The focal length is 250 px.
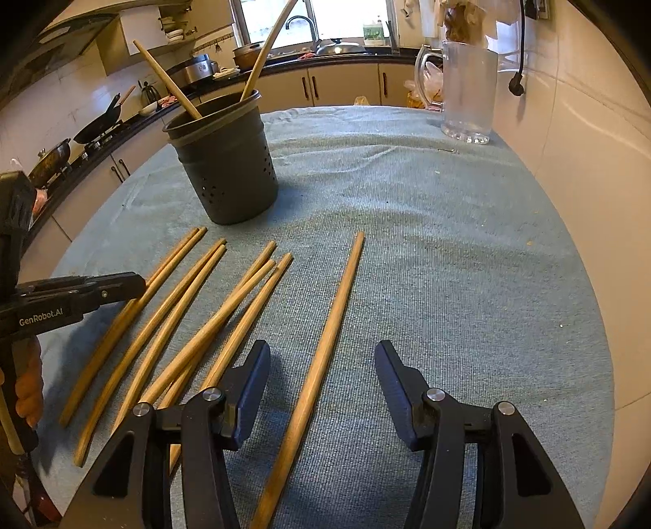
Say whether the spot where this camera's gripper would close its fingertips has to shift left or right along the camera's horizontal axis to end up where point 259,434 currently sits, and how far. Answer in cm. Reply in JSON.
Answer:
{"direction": "left", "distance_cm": 3.1}

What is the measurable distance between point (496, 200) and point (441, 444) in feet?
0.726

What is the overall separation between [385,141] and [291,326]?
0.828 ft

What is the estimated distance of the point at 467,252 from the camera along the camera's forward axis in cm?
15.3

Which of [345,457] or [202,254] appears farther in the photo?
[202,254]

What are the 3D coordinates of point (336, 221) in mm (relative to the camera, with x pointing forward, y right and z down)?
(186, 12, -45)

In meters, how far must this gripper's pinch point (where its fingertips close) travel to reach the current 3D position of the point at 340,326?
0.016

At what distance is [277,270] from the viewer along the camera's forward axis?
0.161 metres

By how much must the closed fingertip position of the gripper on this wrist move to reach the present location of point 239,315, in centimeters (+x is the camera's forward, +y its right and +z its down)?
(2.0, -5.2, -1.5)

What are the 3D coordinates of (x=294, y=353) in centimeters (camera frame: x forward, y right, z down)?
(12.9, -1.4, 3.9)

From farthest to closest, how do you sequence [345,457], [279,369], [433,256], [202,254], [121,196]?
[121,196]
[202,254]
[433,256]
[279,369]
[345,457]

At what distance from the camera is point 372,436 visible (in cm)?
9.8

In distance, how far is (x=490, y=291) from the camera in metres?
0.132

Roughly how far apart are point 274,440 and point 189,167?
19.1 cm

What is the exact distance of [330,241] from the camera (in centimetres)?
17.5

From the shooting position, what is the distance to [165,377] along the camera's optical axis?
118mm

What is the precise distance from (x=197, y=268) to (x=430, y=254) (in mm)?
169

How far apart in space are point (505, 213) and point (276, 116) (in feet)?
1.381

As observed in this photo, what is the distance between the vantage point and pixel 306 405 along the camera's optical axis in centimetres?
10.8

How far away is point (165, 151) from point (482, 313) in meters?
0.605

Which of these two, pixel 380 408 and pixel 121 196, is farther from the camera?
pixel 121 196

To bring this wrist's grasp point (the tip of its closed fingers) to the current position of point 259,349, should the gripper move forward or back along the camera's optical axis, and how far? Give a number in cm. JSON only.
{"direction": "back", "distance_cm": 2.3}

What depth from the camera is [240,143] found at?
0.156 meters

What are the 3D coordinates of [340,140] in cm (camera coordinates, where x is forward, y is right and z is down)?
(27.8, 2.5, -17.5)

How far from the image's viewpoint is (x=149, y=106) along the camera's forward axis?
3.100ft

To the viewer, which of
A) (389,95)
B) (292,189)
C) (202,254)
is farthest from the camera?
(389,95)
